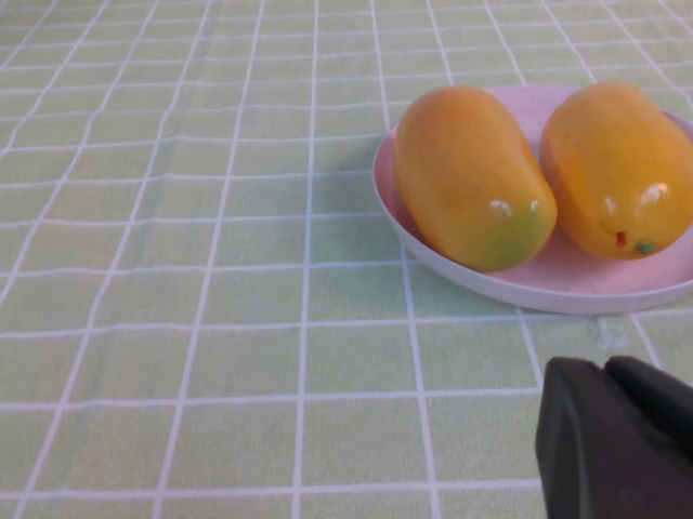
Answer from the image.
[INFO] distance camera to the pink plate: 299 mm
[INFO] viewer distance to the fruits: 276 mm
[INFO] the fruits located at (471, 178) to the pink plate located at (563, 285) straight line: 69 mm
